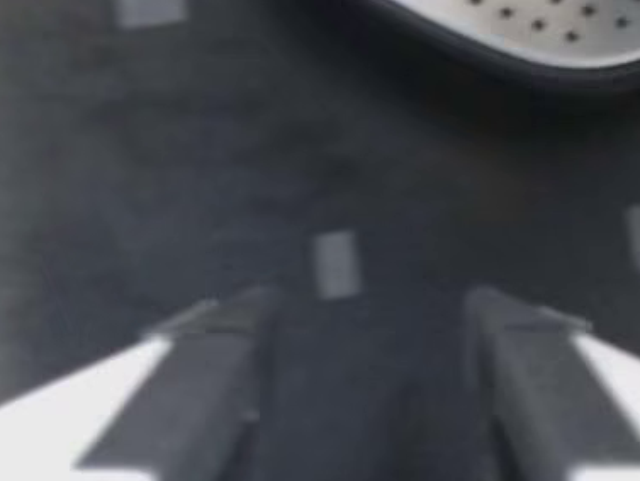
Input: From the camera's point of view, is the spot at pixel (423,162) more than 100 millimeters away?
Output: Yes
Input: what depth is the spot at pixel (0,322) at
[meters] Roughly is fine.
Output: Approx. 0.31 meters
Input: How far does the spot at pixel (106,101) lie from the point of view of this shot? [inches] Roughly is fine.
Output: Approx. 13 inches
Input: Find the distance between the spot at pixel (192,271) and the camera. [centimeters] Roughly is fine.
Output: Approx. 31 centimeters
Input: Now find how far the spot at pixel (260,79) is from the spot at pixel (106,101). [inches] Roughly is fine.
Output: Approx. 2 inches
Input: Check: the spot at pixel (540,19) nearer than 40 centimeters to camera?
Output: Yes
